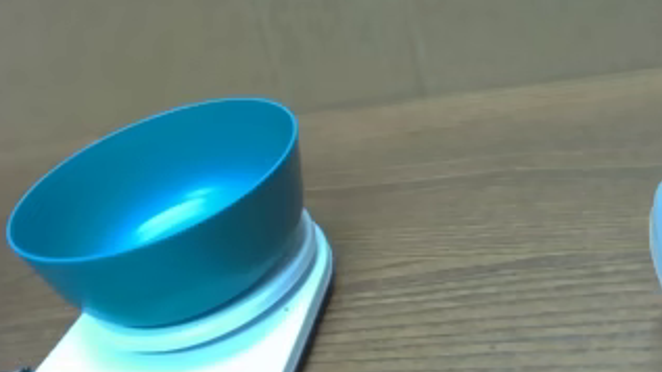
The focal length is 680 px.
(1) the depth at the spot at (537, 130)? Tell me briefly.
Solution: Looks like 0.528 meters.
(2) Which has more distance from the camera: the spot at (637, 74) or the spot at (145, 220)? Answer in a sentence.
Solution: The spot at (637, 74) lies farther out.
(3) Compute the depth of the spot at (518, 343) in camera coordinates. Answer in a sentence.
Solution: It's about 0.344 meters away.
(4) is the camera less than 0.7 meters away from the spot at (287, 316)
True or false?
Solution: True.
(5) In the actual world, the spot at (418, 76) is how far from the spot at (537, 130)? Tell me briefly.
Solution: About 0.145 meters.
